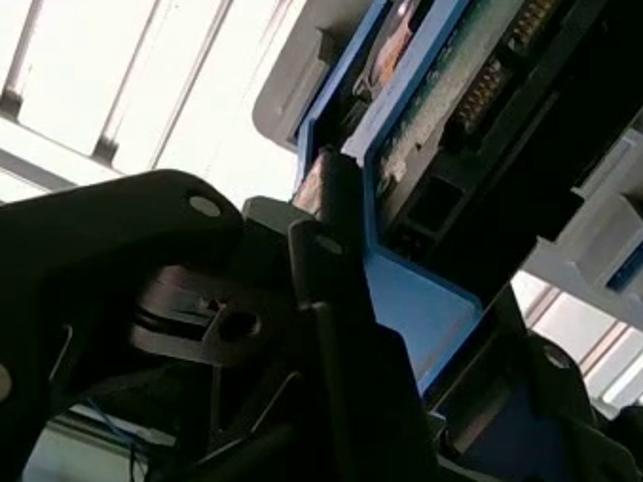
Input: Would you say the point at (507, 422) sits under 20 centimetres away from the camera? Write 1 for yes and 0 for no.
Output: 1
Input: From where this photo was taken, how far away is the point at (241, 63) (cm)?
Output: 29.2 centimetres.
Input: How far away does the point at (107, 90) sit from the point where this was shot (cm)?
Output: 29.9 centimetres.
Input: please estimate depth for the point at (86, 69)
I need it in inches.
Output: 11.6 inches.
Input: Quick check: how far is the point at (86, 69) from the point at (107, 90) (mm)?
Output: 11 millimetres.
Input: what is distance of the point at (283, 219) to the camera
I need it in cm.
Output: 13.2 centimetres.
